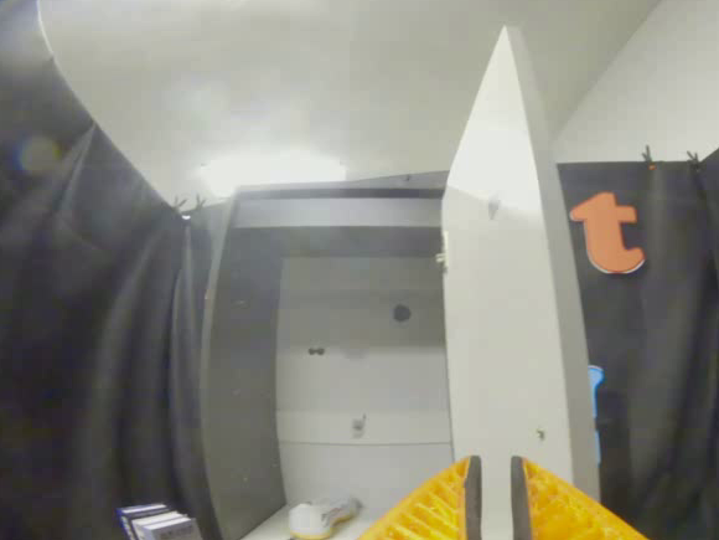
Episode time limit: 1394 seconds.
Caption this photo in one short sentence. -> An orange gripper faces an open grey and white cabinet surrounded by black curtains.
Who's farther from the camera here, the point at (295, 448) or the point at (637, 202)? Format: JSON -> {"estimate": "point at (637, 202)"}
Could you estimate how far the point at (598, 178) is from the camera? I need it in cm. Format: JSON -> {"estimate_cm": 99.8}
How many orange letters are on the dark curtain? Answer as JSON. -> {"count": 1}
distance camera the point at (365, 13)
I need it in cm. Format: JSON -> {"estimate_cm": 150.0}
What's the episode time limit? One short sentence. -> The episode time limit is 1394 seconds.
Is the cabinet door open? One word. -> Yes
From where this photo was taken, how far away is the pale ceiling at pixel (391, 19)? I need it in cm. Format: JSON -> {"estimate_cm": 153.7}
